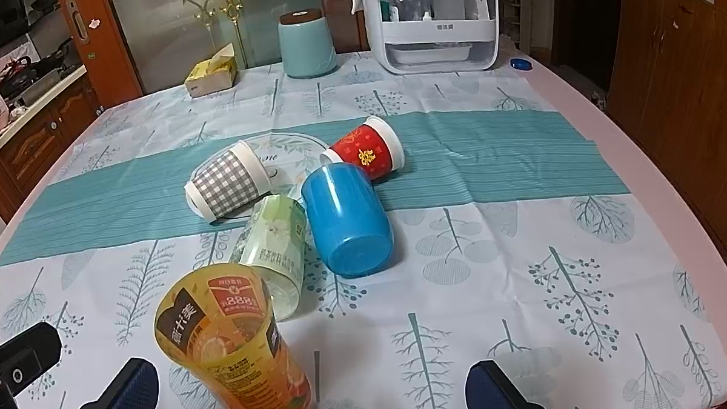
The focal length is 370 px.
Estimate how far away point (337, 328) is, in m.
0.34
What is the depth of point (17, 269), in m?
0.49
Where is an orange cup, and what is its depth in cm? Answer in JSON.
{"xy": [232, 351], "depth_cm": 18.1}
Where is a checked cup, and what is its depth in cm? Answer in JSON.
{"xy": [227, 183], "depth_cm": 43.3}
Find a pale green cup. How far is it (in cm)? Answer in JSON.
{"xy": [274, 251], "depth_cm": 32.2}
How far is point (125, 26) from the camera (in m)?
0.81
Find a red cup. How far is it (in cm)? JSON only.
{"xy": [366, 154], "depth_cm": 42.6}
